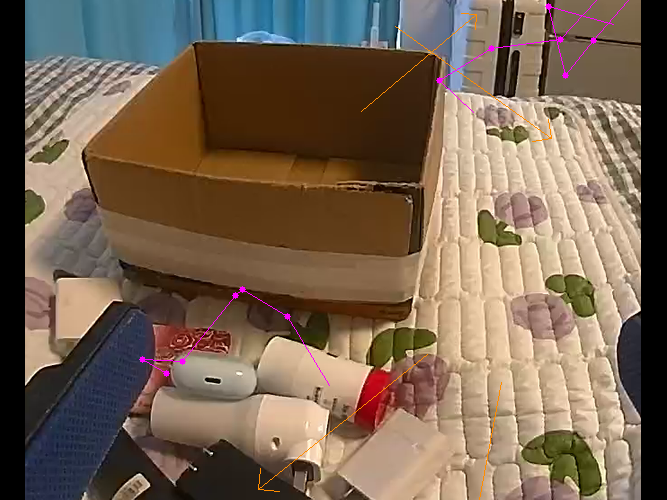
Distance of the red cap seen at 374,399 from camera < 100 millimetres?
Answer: no
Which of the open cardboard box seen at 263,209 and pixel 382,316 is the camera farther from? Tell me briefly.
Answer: Pixel 382,316 is further away.
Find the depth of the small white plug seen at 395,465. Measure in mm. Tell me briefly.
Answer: Its depth is about 282 millimetres.
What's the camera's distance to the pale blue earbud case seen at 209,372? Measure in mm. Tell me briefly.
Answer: About 291 millimetres.
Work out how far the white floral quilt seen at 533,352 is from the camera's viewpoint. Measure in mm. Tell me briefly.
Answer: It's roughly 317 millimetres from the lens.
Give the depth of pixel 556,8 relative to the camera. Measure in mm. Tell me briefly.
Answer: 1553 millimetres.
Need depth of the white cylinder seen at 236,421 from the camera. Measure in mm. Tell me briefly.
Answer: The depth is 284 millimetres.
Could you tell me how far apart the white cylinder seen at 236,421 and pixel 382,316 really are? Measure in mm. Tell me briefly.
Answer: Roughly 125 millimetres.
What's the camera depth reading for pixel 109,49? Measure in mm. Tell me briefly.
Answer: I'd say 1656 millimetres.
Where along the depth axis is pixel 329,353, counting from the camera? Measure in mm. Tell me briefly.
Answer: 354 millimetres, roughly.
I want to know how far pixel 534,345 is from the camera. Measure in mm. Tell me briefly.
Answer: 322 millimetres, roughly.
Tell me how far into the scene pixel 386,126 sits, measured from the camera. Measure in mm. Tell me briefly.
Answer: Pixel 386,126 sits about 465 millimetres away.
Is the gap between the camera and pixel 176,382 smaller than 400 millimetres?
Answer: yes
